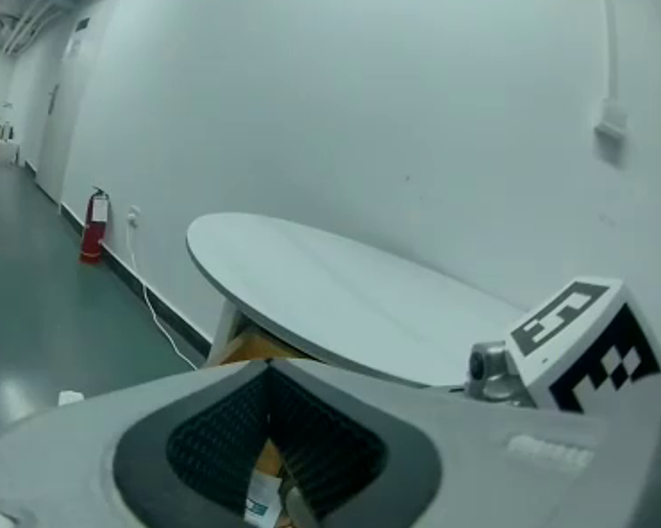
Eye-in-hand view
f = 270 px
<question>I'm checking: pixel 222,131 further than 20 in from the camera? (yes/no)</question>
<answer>yes</answer>
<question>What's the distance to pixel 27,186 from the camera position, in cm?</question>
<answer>Pixel 27,186 sits about 155 cm away.</answer>
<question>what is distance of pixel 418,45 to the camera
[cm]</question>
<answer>Looks like 68 cm.</answer>
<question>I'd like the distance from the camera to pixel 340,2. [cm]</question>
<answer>I'd estimate 71 cm.</answer>
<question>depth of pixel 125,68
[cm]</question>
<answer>Roughly 108 cm from the viewpoint.</answer>
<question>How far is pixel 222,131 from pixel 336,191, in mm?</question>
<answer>Straight line: 540 mm.</answer>
